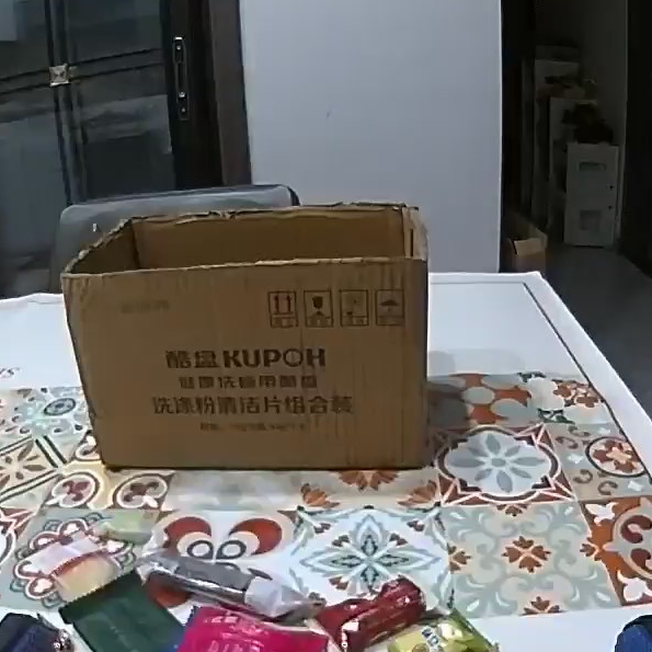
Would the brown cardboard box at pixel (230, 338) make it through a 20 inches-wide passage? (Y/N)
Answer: Y.
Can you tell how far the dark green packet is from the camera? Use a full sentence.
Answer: In this image, the depth of the dark green packet is roughly 12.7 inches.
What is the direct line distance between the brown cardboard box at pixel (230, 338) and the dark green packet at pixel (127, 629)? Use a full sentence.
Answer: The estimated distance from the dark green packet at pixel (127, 629) to the brown cardboard box at pixel (230, 338) is 7.3 inches.
